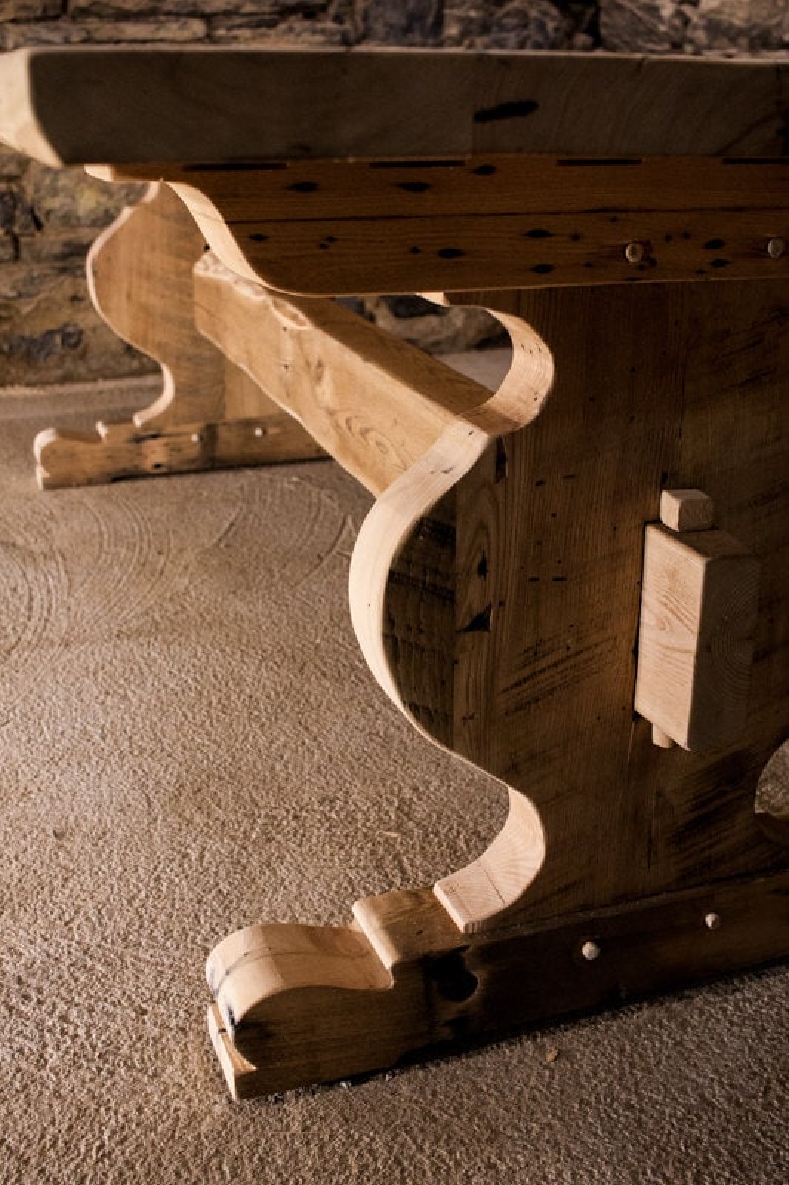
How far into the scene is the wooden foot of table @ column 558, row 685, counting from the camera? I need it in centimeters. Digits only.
148
